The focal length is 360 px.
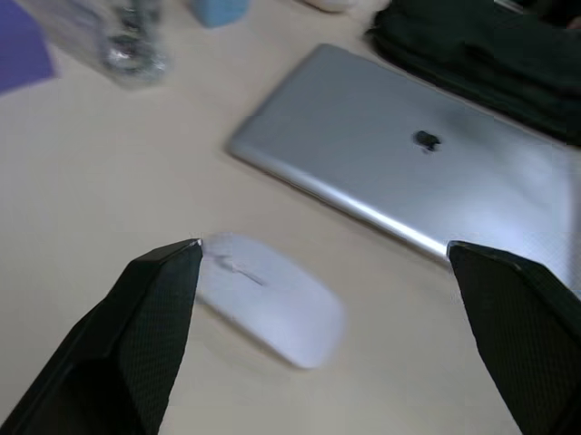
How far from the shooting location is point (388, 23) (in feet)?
1.523

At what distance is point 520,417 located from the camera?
0.069m

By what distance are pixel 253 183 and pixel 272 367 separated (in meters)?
0.156

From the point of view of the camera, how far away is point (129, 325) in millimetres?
61

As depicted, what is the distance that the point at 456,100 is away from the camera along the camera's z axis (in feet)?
1.360

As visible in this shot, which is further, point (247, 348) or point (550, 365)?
point (247, 348)

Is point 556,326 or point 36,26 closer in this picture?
point 556,326

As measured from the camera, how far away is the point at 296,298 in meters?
0.243

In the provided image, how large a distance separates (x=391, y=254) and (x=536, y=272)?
220mm

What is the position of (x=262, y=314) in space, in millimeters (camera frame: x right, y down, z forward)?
(-18, 64, 231)

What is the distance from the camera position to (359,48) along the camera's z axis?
0.470m

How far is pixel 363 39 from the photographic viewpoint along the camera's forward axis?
1.587 feet

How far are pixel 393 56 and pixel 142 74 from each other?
0.995 feet

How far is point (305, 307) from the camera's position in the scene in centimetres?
24.2

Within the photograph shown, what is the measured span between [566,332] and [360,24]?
53.6 centimetres

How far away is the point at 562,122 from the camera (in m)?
0.422

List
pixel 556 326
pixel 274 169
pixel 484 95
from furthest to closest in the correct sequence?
pixel 484 95, pixel 274 169, pixel 556 326

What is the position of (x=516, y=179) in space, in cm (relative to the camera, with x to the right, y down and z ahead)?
(22.2, -3.5, 34.7)

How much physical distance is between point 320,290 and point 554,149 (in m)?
0.328

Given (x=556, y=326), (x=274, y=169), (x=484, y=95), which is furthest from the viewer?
(x=484, y=95)

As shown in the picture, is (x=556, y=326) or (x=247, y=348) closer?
(x=556, y=326)

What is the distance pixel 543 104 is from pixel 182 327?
0.511 m

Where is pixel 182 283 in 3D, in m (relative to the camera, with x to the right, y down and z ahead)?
(-0.026, 0.016, 0.085)
